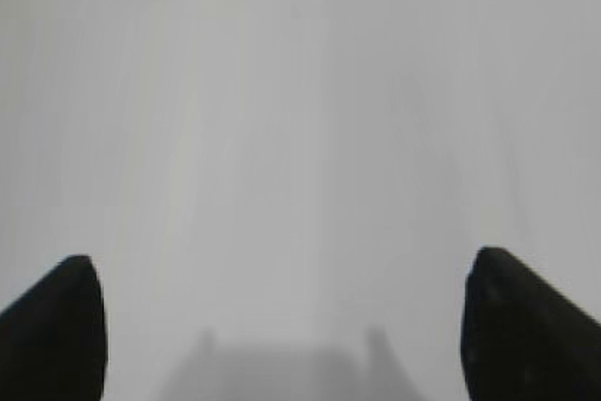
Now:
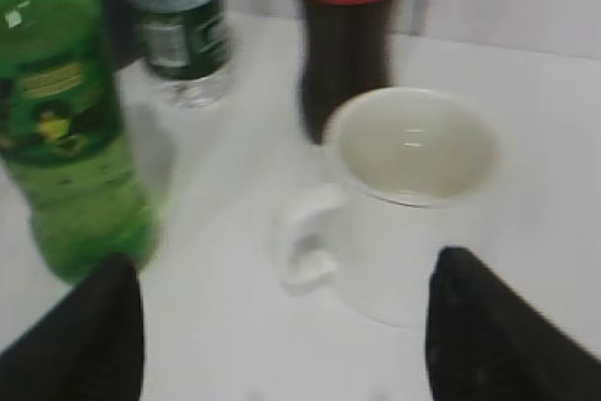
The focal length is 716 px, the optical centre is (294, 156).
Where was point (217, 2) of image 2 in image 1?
out of view
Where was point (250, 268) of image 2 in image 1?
out of view
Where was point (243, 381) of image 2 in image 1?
[108, 21]
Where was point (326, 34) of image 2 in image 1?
out of view
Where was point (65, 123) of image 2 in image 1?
out of view
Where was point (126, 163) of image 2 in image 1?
out of view
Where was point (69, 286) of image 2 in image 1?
out of view
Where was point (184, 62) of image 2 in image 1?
out of view
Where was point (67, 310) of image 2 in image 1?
on the gripper
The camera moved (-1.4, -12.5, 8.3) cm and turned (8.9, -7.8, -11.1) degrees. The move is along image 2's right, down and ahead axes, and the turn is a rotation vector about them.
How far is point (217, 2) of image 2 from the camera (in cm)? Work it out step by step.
Match in image 1: out of view, so can't triangulate
Estimated depth: about 44.0 cm
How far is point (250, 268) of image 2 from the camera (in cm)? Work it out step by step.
Match in image 1: out of view, so can't triangulate
Estimated depth: about 36.8 cm
